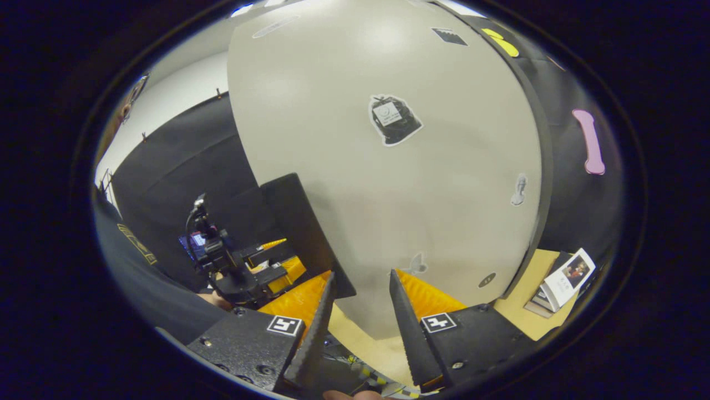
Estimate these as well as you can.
Is it the spot at pixel (305,335) or the spot at pixel (222,164) that's closer to the camera? Answer in a sentence. Pretty sure it's the spot at pixel (305,335).
How far apart are the spot at pixel (265,319) and the spot at pixel (241,167) in real space, point to point? Answer in millimetres. Tell me briefly. 682 mm
Report the depth value at the spot at pixel (246,184). Answer in millimetres. Answer in a sentence. It's roughly 579 mm from the lens.
What distance separates the spot at pixel (265,319) from the camera? Answer in millimetres. Tell me briefly. Depth: 63 mm.
If I'm looking through this camera, how far away is the spot at pixel (246,187)? Answer in millimetres. Answer in a sentence. It's roughly 579 mm from the lens.
